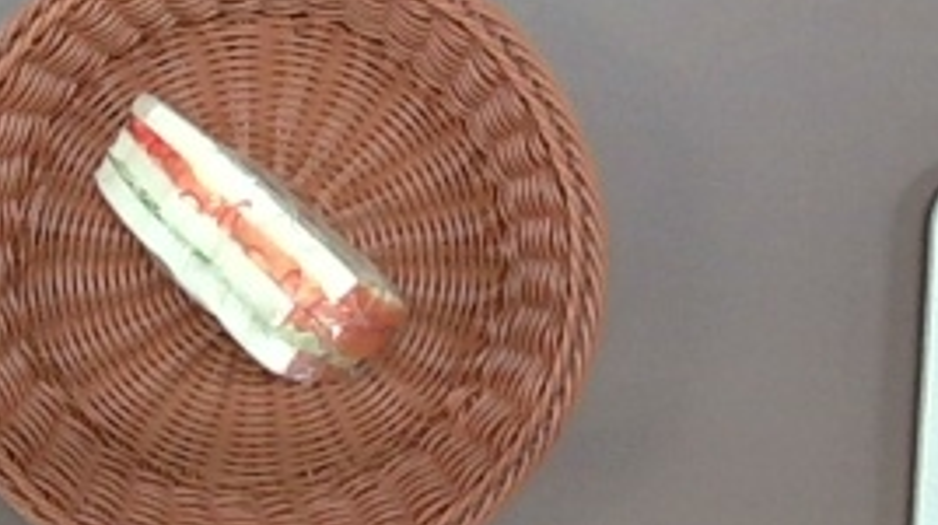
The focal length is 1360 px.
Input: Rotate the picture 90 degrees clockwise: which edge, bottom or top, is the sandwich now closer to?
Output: Top.
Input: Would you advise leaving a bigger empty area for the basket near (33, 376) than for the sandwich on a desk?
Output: Yes.
